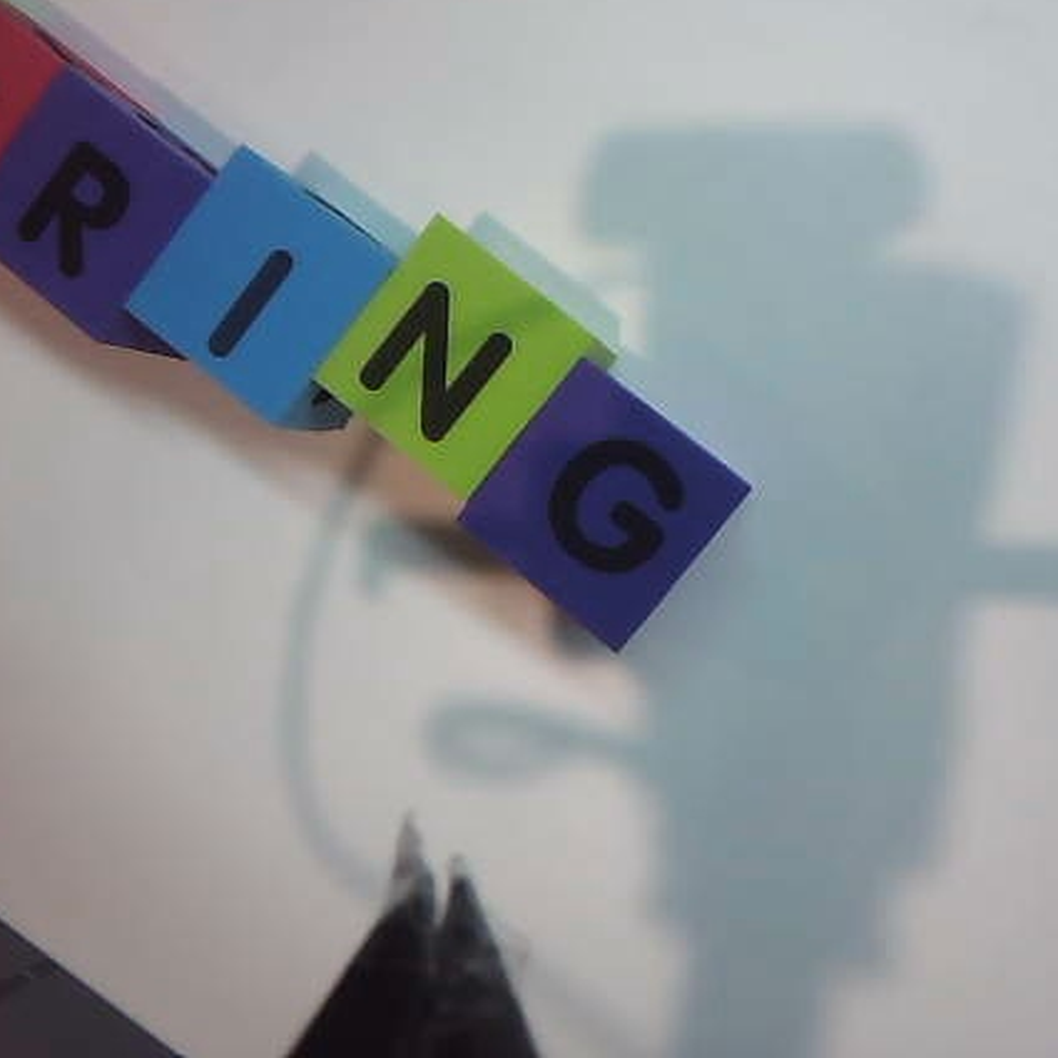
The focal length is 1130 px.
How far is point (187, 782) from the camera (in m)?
0.334
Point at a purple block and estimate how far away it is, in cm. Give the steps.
Location: (603, 504)
Opposite edges: (536, 583), (669, 421)
Size in the image = sqrt((669 - 536)^2 + (583 - 421)^2) = 210 px
Real size ≈ 4.9 cm
Distance from the camera = focal length * real size / size in the image = 1130 * 4.9 / 210 = 26.4 cm
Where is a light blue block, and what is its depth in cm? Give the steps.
Location: (265, 275)
Opposite edges: (219, 382), (340, 217)
Size in the image = sqrt((340 - 219)^2 + (382 - 217)^2) = 205 px
Real size ≈ 5.0 cm
Distance from the camera = focal length * real size / size in the image = 1130 * 5.0 / 205 = 27.6 cm
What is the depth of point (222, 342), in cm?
27.9
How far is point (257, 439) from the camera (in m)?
0.331
